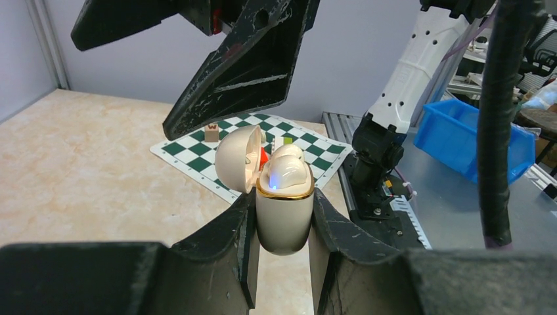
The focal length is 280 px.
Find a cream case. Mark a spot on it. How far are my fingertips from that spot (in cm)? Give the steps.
Where the fingertips would meet: at (283, 194), depth ≈ 14.9 cm
Cream case: at (283, 182), depth ≈ 10.3 cm
Ahead = object depth - fingertip depth = 10.3 - 14.9 = -4.6 cm
Right of the fingertips ≈ 0.0 cm
Down from the fingertips ≈ -1.0 cm
Straight-line distance = sqrt(ahead^2 + right^2 + down^2) = sqrt((-4.6)^2 + 0.0^2 + (-1.0)^2) = 4.7 cm
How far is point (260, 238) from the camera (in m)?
0.113
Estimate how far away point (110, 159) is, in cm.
54.1
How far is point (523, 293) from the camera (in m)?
0.030
